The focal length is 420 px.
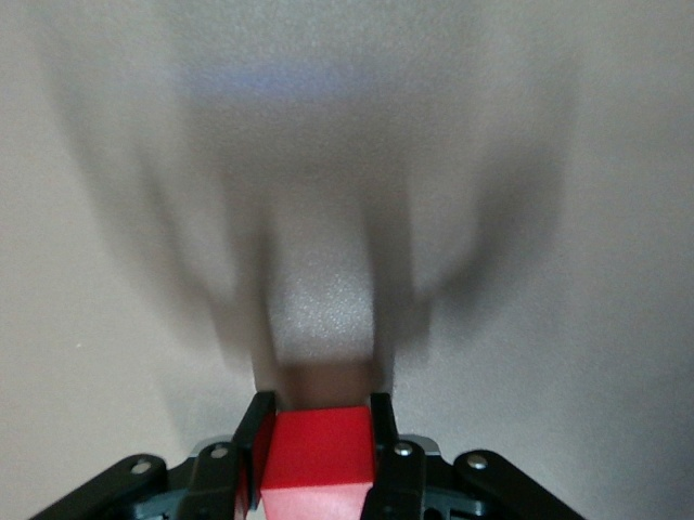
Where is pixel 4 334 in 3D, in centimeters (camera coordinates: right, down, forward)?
(-12.0, 2.5, 14.5)

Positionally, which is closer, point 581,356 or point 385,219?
point 385,219

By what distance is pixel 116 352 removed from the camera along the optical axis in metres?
0.149

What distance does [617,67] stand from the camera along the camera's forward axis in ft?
0.365

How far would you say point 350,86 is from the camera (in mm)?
113

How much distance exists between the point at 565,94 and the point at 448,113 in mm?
32

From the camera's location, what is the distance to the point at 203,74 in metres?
0.111

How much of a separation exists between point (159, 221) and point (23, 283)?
0.176 ft

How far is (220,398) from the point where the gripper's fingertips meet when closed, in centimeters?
3.9

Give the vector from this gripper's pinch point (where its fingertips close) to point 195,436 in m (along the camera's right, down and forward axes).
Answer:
(-0.050, 0.010, 0.002)

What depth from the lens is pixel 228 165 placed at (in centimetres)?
12.1

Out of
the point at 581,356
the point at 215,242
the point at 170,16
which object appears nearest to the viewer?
the point at 170,16

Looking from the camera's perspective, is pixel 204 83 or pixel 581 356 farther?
pixel 581 356

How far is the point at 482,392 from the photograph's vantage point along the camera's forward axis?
6.22 inches

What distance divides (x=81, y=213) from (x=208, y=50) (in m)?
0.063

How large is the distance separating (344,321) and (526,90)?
89mm

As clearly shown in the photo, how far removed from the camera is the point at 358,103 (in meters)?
0.114

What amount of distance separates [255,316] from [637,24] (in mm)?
137

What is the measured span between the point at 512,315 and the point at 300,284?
0.240 ft

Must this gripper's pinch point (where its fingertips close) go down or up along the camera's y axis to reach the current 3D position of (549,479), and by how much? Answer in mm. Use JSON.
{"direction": "down", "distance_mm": 34}

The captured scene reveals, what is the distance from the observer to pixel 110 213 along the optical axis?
12.7 centimetres

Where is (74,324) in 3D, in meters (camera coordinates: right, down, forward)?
(-0.095, 0.022, 0.144)

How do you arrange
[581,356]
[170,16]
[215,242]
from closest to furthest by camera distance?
[170,16] < [215,242] < [581,356]

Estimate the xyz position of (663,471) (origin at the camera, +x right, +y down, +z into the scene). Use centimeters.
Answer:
(13.4, 9.0, 17.8)

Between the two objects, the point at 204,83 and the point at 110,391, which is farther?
the point at 110,391

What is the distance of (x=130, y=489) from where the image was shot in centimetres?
9.9

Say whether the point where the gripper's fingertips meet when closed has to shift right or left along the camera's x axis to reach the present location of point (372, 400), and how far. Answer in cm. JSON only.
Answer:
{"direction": "right", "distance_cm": 1.9}
